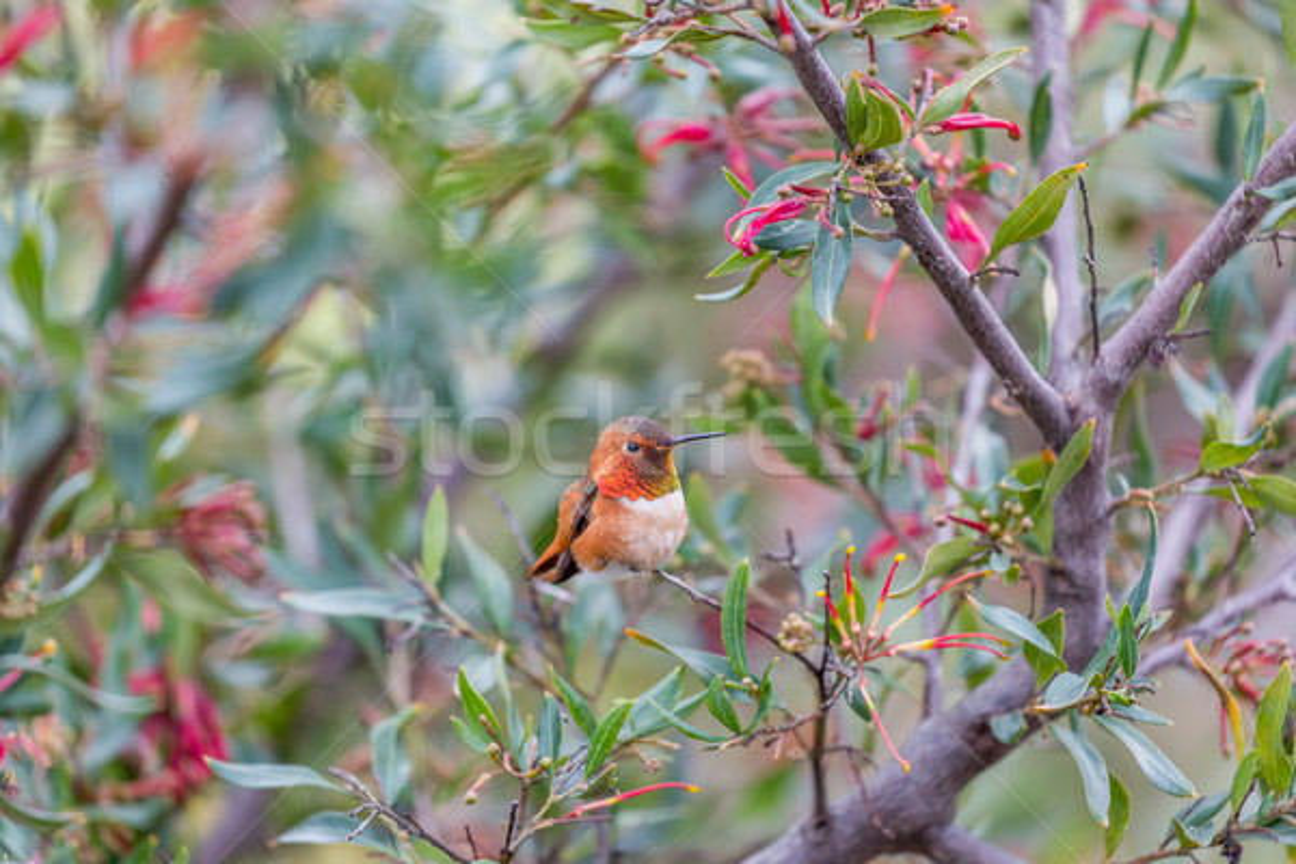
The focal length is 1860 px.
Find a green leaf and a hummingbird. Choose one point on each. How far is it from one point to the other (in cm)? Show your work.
Green leaf: at (357, 603), depth ≈ 42.4 cm
Hummingbird: at (621, 506), depth ≈ 38.2 cm
Difference across the image ≈ 6.5 cm
Depth difference = 42.4 - 38.2 = 4.2 cm
Distance = √(difference across the image² + depth difference²) = √(6.5² + 4.2²) = 7.7 cm
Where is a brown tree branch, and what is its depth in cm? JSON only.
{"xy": [1225, 616], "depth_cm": 41.5}
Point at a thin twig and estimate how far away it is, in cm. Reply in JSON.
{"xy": [821, 718], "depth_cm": 35.8}
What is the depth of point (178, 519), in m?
0.478
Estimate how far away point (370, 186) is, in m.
0.425
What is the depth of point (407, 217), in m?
0.412
